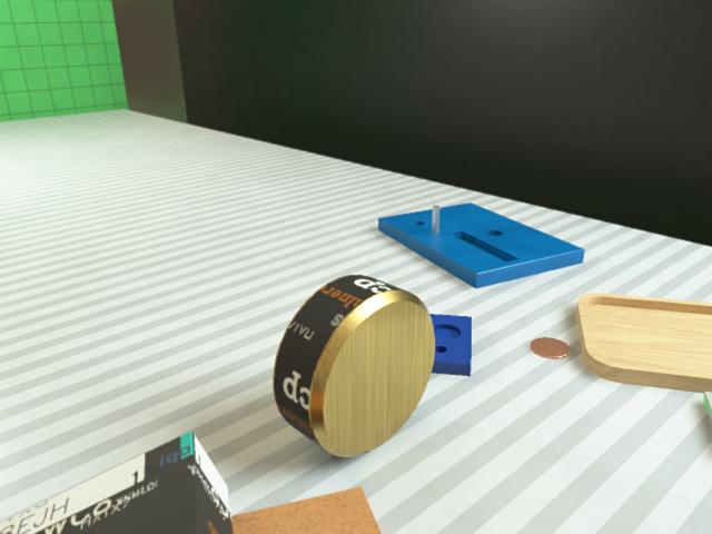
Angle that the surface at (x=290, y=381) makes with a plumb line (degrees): 13
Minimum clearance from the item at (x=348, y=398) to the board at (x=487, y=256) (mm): 160
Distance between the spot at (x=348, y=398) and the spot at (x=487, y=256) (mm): 272
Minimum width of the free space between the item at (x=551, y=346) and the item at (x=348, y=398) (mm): 100
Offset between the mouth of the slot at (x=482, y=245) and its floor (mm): 7
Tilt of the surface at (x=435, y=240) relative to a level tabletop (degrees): 0
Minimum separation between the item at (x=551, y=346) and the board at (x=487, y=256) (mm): 88
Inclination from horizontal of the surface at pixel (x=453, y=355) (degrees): 1
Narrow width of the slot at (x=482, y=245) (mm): 15
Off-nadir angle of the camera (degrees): 68
